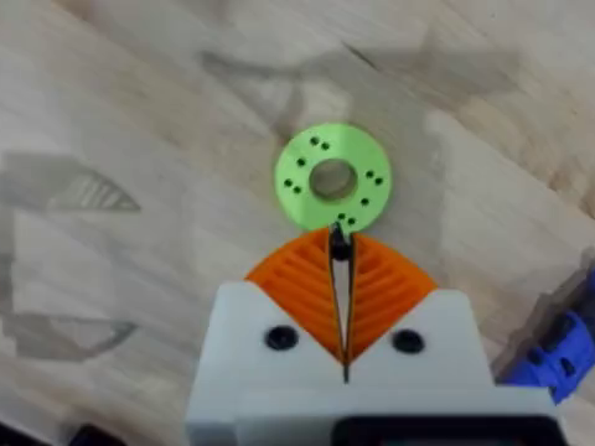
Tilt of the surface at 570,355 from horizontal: 16°
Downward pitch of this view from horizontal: 73°
